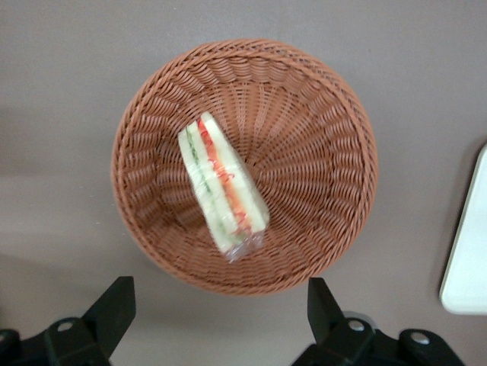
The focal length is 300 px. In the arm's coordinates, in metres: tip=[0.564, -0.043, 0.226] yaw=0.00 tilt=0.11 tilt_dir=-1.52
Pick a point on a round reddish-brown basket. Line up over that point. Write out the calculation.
Round reddish-brown basket: at (294, 121)
Spot straight below the gripper: (230, 211)
Gap right in the picture ≈ 0.073 m
Gap up in the picture ≈ 0.073 m
Picture right, in the arm's axes = (cos(yaw), sin(yaw)) = (cos(0.00), sin(0.00)) = (1.000, 0.000)
Picture up, in the arm's axes = (-sin(yaw), cos(yaw)) = (0.000, 1.000)
Move = gap right × picture right + gap up × picture up = 0.073 × (1.000, 0.000) + 0.073 × (0.000, 1.000) = (0.073, 0.073) m
Goal = tip + move = (0.564, -0.043) + (0.073, 0.073) = (0.637, 0.030) m
Distance to move = √(0.073² + 0.073²) = 0.103 m
Lined up before the move (within 0.02 m)? 0.103 ≥ 0.02, so no
